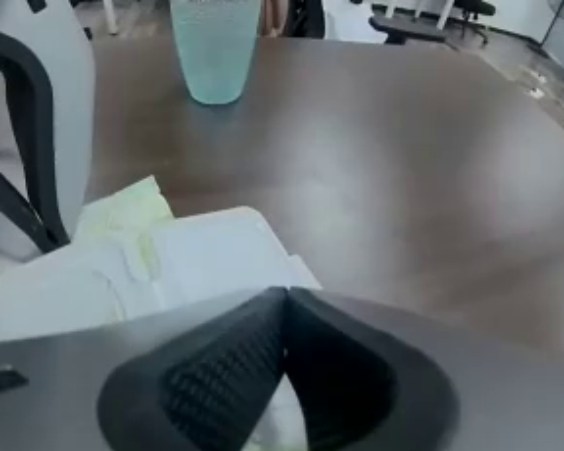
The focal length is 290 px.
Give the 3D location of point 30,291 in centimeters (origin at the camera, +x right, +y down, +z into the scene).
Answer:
(-10.0, 3.2, 10.1)

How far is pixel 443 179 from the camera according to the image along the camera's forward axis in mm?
242

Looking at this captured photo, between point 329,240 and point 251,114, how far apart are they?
5.63 inches

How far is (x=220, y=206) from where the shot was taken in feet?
0.663

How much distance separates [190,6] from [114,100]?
0.421 feet

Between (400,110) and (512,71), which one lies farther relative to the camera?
(512,71)

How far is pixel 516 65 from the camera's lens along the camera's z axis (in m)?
2.470

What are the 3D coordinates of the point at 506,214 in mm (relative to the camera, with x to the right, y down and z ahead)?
(197, 0, 227)

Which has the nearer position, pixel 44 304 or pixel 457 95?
pixel 44 304

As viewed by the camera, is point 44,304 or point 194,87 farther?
point 194,87

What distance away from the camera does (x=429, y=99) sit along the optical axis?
0.320m

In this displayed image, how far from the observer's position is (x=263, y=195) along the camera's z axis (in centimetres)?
21.2

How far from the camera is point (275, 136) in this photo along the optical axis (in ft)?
0.817

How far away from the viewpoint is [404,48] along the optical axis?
0.408 meters

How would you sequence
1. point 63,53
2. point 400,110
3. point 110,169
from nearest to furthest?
1. point 63,53
2. point 110,169
3. point 400,110

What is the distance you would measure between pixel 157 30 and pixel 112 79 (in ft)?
7.537

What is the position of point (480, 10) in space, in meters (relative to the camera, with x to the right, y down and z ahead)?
(2.540, -2.516, 2.579)

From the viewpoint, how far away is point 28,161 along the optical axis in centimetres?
9.7

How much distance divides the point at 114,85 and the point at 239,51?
153 mm

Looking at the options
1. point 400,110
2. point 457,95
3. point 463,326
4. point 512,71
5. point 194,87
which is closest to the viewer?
point 463,326

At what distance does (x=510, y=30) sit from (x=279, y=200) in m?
5.246

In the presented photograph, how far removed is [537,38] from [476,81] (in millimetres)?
5456

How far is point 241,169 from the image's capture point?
0.223 m
